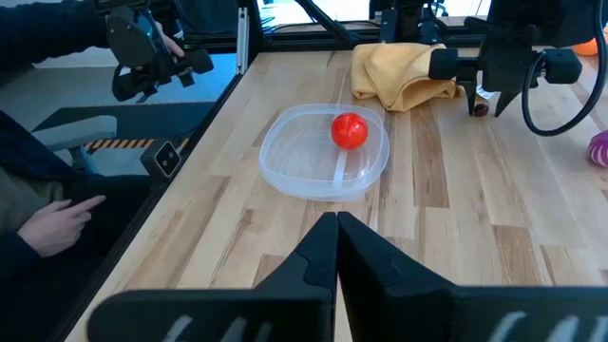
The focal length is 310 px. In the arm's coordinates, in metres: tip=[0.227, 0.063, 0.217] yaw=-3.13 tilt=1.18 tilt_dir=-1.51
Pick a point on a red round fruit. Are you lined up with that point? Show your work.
Red round fruit: at (349, 124)
Going straight down, the gripper lands: below the picture
Gap right in the picture ~ 0.027 m
Gap up in the picture ~ 0.316 m
Picture right, in the arm's axes = (cos(yaw), sin(yaw)) = (cos(-3.13), sin(-3.13)) = (-1.000, -0.012)
Picture up, in the arm's axes = (-sin(yaw), cos(yaw)) = (0.012, -1.000)
Move = gap right * picture right + gap up * picture up = 0.027 * (-1.000, -0.012) + 0.316 * (0.012, -1.000) = (-0.023, -0.316) m
Goal = tip + move = (0.227, 0.063) + (-0.023, -0.316) = (0.204, -0.253) m
Length of the move = sqrt((-0.023)**2 + (-0.316)**2) = 0.317 m
Lined up (within 0.02 m)? 0.317 >= 0.02, so no
